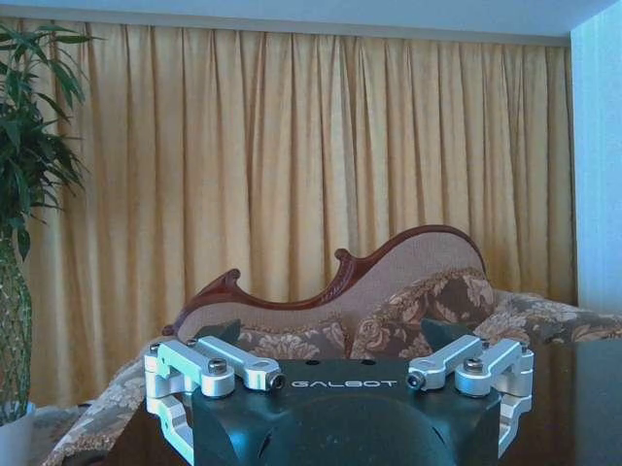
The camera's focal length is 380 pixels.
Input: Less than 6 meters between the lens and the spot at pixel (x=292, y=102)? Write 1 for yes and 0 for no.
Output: 1
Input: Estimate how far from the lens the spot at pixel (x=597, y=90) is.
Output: Approx. 2.21 meters
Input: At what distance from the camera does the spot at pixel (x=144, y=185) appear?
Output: Approx. 2.33 meters
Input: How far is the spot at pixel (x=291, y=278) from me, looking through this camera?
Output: Approx. 2.50 meters
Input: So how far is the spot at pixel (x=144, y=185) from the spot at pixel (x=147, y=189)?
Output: Approx. 0.03 meters
